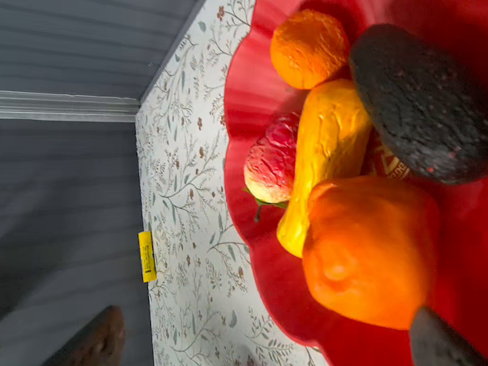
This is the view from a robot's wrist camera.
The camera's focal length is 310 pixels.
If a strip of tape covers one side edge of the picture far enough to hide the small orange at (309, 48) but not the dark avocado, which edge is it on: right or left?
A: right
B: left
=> B
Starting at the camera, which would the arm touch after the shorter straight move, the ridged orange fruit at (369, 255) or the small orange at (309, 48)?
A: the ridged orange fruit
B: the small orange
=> A
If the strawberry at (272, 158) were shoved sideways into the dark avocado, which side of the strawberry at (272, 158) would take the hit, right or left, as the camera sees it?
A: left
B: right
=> B
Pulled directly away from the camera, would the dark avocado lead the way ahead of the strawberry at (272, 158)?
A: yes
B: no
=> B
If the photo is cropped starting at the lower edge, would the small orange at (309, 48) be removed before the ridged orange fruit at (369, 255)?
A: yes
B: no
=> B
